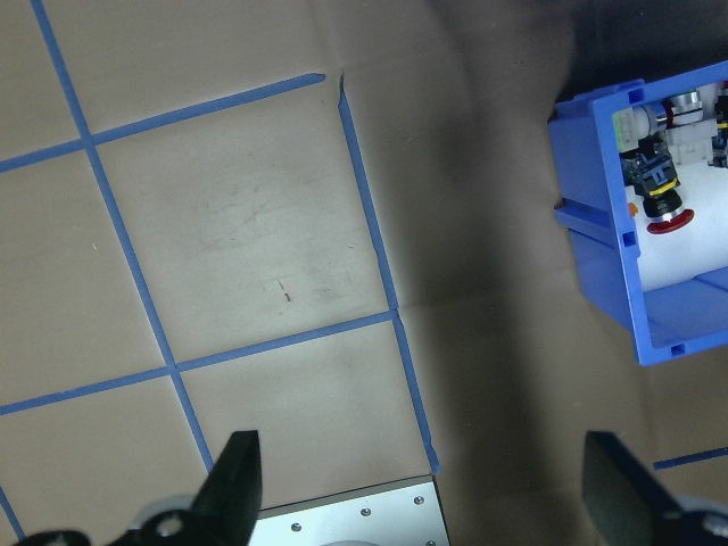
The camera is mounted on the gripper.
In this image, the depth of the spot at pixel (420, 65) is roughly 47.6 centimetres.
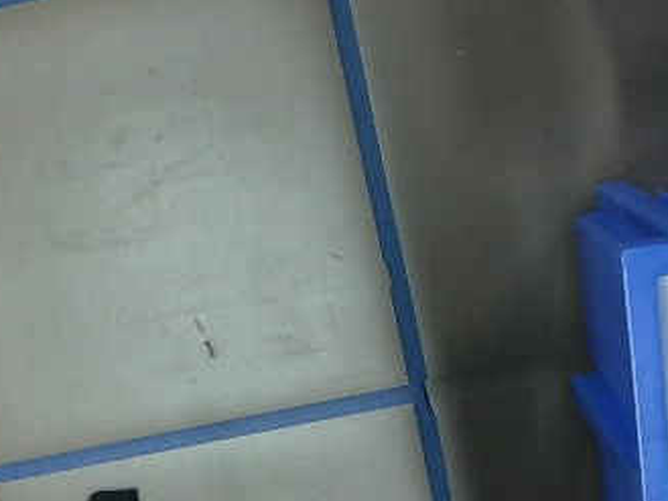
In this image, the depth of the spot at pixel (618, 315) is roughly 40.2 centimetres.
